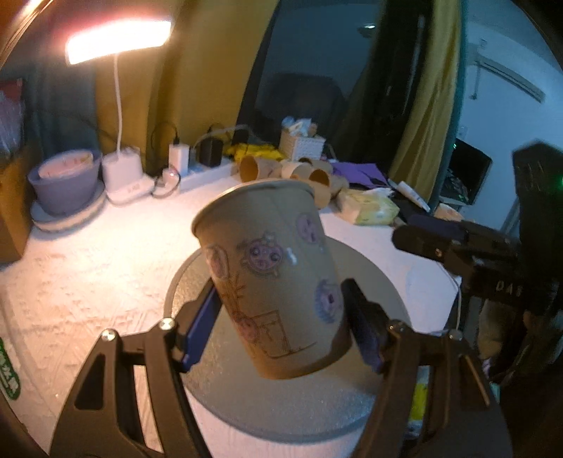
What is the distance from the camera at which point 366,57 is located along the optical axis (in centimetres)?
83.0

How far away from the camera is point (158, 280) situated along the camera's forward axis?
22.6 cm

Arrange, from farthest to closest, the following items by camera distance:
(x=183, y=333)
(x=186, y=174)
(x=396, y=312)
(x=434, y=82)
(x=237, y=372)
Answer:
1. (x=434, y=82)
2. (x=186, y=174)
3. (x=396, y=312)
4. (x=237, y=372)
5. (x=183, y=333)

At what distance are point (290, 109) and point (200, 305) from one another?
0.726m

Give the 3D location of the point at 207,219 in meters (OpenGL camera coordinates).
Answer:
(-0.033, 0.004, -0.094)

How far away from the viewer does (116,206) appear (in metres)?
0.315

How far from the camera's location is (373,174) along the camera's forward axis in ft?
2.128

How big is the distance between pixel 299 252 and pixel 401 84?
1.285m

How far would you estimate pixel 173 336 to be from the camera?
6.9cm

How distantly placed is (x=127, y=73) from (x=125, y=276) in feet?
1.146

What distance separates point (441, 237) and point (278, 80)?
64.5 cm

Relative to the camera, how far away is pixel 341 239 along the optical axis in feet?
1.266

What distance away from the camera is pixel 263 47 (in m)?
0.434

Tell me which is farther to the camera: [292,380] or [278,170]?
[278,170]

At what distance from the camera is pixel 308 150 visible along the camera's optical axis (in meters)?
0.557

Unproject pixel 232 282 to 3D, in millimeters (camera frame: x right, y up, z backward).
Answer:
(-21, -23, -89)

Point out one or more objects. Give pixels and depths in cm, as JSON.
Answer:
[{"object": "brown paper cup", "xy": [274, 278], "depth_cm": 8.4}, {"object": "round grey mat", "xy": [282, 398], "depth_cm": 14.9}]

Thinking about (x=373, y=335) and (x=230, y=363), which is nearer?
(x=373, y=335)
